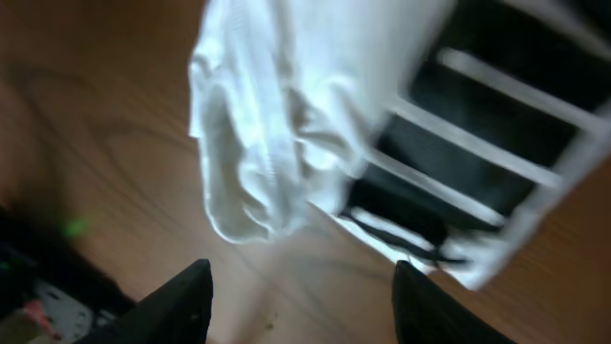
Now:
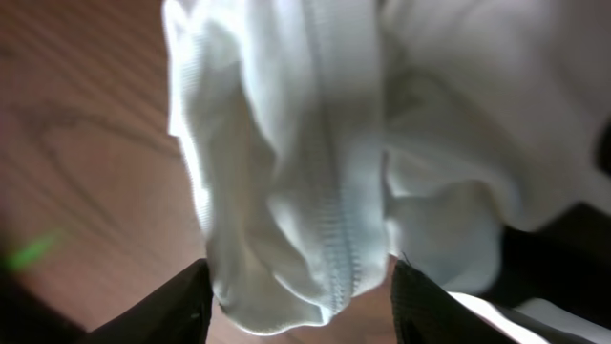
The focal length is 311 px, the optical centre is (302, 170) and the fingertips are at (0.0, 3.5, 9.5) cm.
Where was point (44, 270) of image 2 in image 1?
[91, 235]
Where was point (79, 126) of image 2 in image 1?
[133, 134]
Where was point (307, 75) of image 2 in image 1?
[256, 111]
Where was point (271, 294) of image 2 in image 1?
[242, 221]
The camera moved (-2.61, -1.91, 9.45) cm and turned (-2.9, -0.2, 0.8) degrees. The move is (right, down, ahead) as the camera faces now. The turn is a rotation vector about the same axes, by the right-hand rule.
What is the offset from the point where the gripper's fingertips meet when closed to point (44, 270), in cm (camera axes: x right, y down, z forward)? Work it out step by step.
Same point in image 1: (91, 235)
Lens distortion: small
With the camera's turn undone = (91, 235) rotated by (2.9, 0.2, -0.8) degrees = (95, 221)
Shift in x = 95 - 44 = 51 px
Pixels from centre = 95 - 302 = -207 px
Depth = (focal length × move right - pixels from centre × move ahead) / shift = (311 × (-2.61) - (-207) × 9.45) / 51 = (-811.71 - (-1956.15)) / 51 = 1144.44 / 51 = 22.4 cm
Right of the camera ≈ -18.9 cm
Down from the camera ≈ 7.4 cm
Offset = (right, down, depth) - fingertips = (-18.9, 7.4, 22.4) - (0.0, 3.5, 9.5) = (-18.9, 3.9, 12.9) cm
If I closed now, would that point be between the fingertips? no
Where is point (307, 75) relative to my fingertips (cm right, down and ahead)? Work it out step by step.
Same point in image 1: (256, 111)
Lens distortion: small
With the camera's turn undone = (256, 111) rotated by (2.9, 0.2, -0.8) degrees = (256, 95)
Shift in x = 256 - 307 = -51 px
Pixels from centre = 256 - 302 = -46 px
Depth = (focal length × move right - pixels from centre × move ahead) / shift = (311 × (-2.61) - (-46) × 9.45) / (-51) = (-811.71 - (-434.7)) / (-51) = -377.01 / (-51) = 7.4 cm
Right of the camera = (x - centre x) × depth / focal length = (307 - 302) × 7.4 / 311 = 0.1 cm
Down from the camera = (y - centre y) × depth / focal length = (75 - 170) × 7.4 / 311 = -2.3 cm
Offset = (right, down, depth) - fingertips = (0.1, -2.3, 7.4) - (0.0, 3.5, 9.5) = (0.1, -5.8, -2.1) cm
If I closed now, would that point be between the fingertips? no
